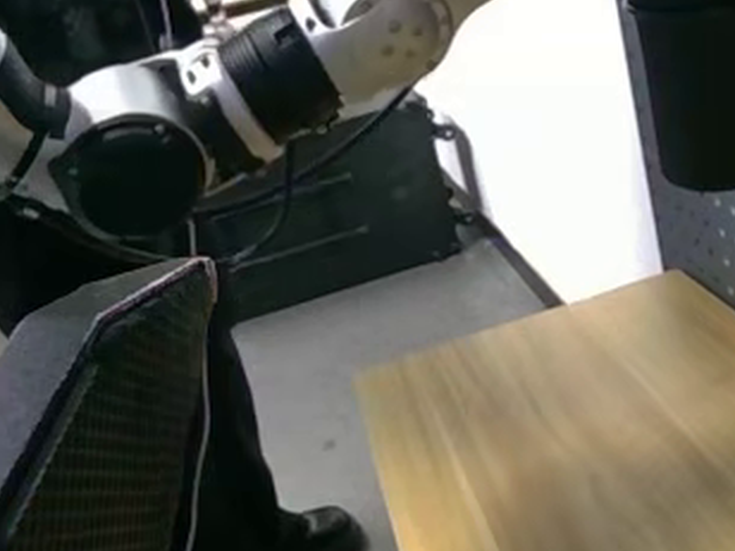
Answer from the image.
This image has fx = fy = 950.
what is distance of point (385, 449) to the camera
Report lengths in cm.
From where the picture was taken, point (385, 449) is about 65.9 cm away.
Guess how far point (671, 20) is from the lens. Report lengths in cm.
The range from the camera to point (671, 20) is 43.3 cm.
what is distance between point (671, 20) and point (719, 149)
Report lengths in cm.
The estimated distance from point (719, 149) to point (671, 20) is 7.9 cm.
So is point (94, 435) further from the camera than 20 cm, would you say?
no
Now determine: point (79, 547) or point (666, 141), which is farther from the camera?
Of point (79, 547) and point (666, 141), the more distant from the viewpoint is point (666, 141).
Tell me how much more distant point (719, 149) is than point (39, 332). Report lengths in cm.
Along the optical axis, point (719, 149) is offset behind point (39, 332) by 39.3 cm.
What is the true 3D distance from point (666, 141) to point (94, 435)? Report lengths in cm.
The 3D distance between point (666, 141) and point (94, 435) comes to 46.5 cm.
